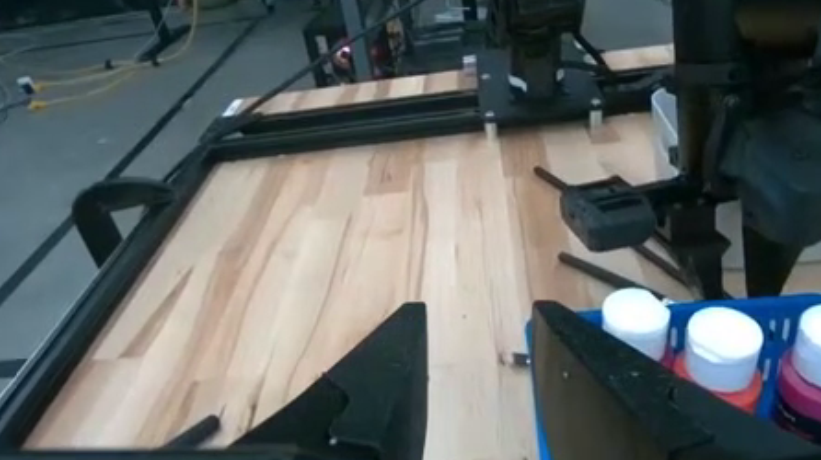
To center the gripper on the rack stand paint bottles @ column 724, row 354, go left or right?

right

Vertical offset of the rack stand paint bottles @ column 724, row 354 w.r.t. gripper axis, gripper frame. In centimetres, please.

down 6.8

How far is the rack stand paint bottles @ column 724, row 354 beyond where the jaws currently end, along the gripper axis? In centimetres, please. Digits only.

9.9

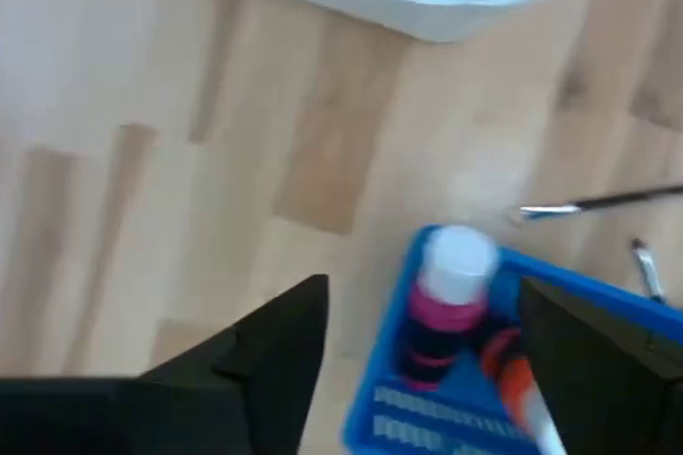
To center the gripper on the blue rack @ column 460, row 400, go left or right?

right

Vertical offset of the blue rack @ column 460, row 400 w.r.t. gripper axis, gripper frame. In centimetres, please.

down 13.8

How far is the blue rack @ column 460, row 400 beyond where the jaws currently end, along the gripper axis? In centimetres, please. Digits only.

11.0

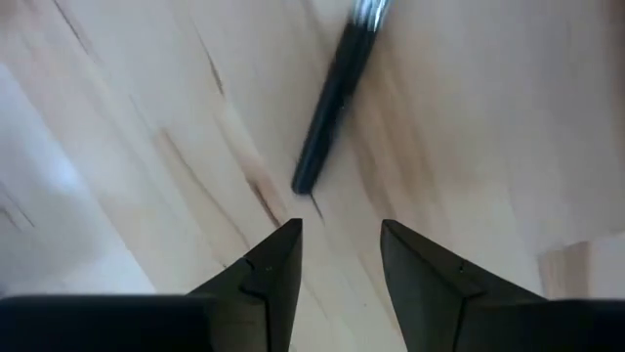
Vertical offset of the thin dark-handled brush w.r.t. gripper axis, gripper frame. In centimetres, please.

up 3.8

How far is the thin dark-handled brush beyond where the jaws currently end, along the gripper axis? In centimetres, please. Digits only.

2.6

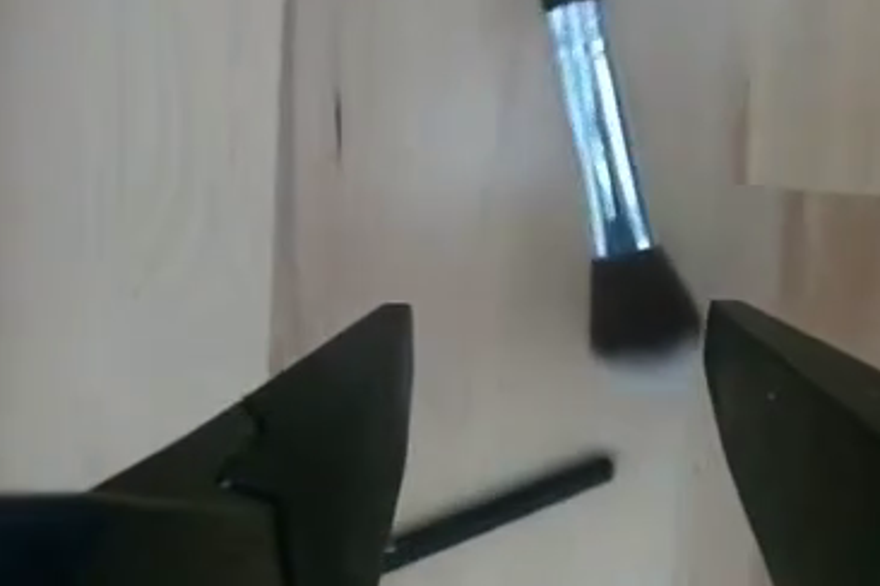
Vertical offset of the dark-handled brush @ column 583, row 49 w.r.t. gripper axis, gripper frame. In centimetres, please.

up 3.3

How far is the dark-handled brush @ column 583, row 49 beyond where the jaws currently end, along the gripper axis? In centimetres, please. Digits only.

4.8

